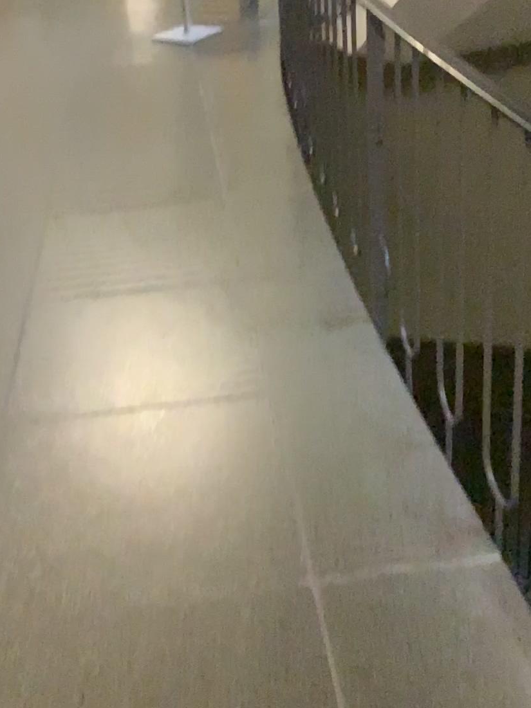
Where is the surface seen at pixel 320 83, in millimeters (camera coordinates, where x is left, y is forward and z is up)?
(-199, 3583, 963)

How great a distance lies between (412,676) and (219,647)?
351 millimetres

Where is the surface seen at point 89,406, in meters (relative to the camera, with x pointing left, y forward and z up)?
(0.45, 2.63, -0.13)

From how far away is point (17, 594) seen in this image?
2.09 meters

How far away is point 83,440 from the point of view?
2511 millimetres

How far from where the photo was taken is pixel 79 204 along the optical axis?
149 inches

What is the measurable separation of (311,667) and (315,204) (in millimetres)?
2102

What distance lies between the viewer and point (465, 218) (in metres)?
2.06

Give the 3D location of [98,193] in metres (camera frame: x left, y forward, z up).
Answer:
(0.64, 3.86, 0.61)

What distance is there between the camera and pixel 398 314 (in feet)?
8.24

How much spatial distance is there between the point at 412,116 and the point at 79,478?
3.67ft

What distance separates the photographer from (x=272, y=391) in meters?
2.65

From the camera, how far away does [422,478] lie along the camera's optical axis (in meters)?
2.32

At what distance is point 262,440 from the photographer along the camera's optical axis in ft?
8.12

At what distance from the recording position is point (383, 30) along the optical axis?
7.82 ft
